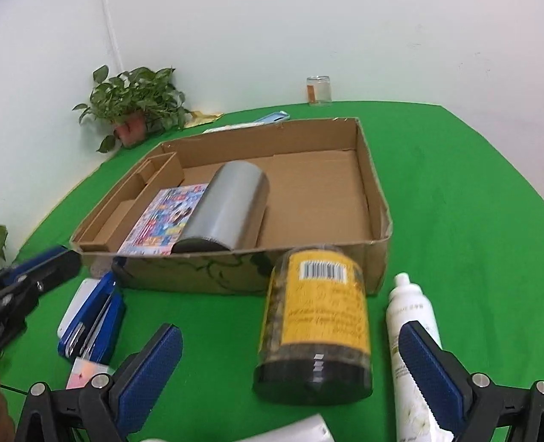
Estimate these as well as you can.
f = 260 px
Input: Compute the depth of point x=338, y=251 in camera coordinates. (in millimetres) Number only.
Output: 233
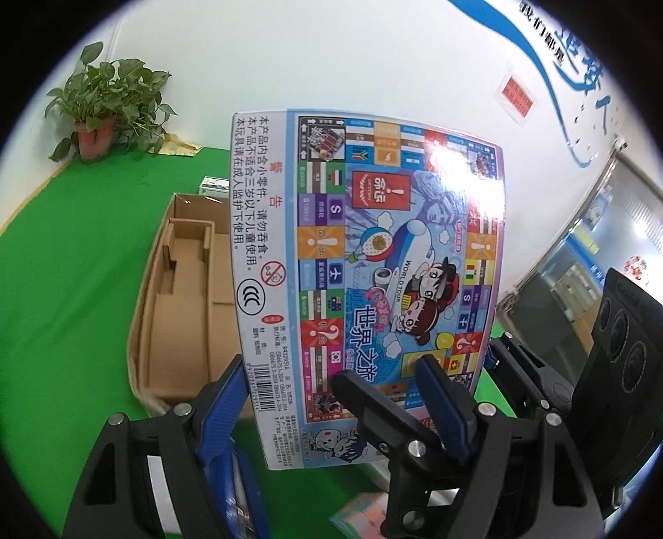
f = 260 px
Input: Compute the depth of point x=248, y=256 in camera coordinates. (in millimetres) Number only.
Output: 93
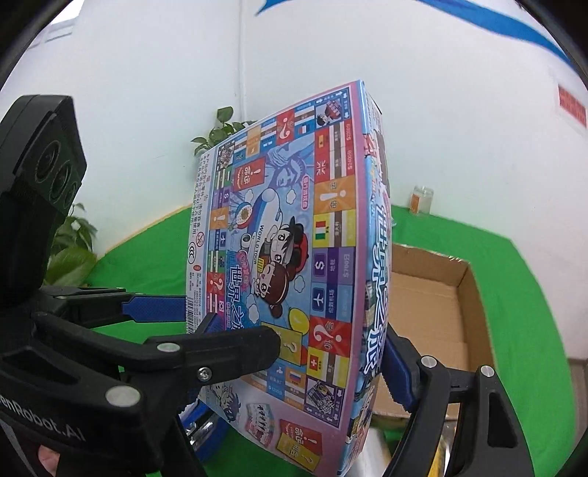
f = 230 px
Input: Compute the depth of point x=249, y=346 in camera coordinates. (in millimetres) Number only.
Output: 83
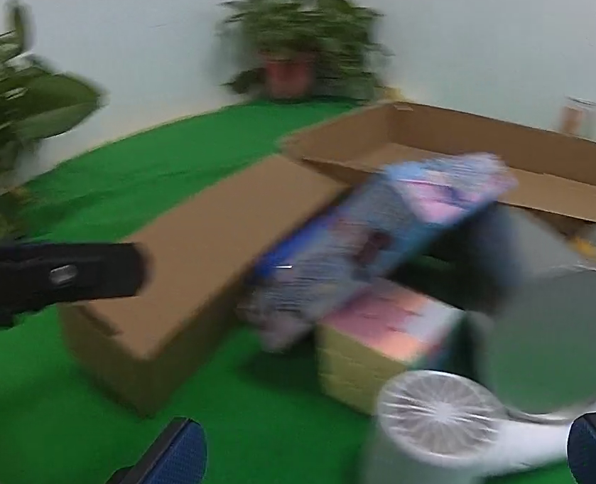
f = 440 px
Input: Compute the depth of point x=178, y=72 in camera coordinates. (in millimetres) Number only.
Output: 1282
